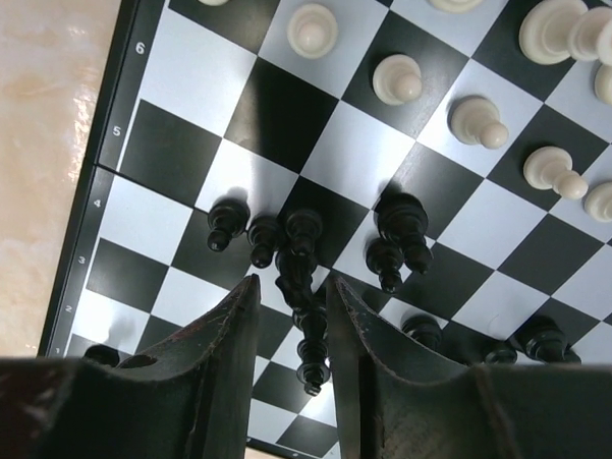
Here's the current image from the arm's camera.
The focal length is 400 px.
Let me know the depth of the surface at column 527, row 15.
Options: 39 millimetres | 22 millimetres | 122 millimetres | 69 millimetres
122 millimetres
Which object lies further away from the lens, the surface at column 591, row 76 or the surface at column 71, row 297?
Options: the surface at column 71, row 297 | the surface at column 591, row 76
the surface at column 71, row 297
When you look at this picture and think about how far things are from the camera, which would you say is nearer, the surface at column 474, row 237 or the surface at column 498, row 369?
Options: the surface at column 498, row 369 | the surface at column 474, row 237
the surface at column 498, row 369
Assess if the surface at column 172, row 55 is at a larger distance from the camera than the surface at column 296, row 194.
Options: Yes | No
No
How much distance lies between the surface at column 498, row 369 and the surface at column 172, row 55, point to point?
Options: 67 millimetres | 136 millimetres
136 millimetres
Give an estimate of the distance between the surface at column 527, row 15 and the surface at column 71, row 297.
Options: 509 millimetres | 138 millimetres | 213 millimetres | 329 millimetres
213 millimetres
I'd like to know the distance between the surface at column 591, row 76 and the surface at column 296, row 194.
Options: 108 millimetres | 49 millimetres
108 millimetres
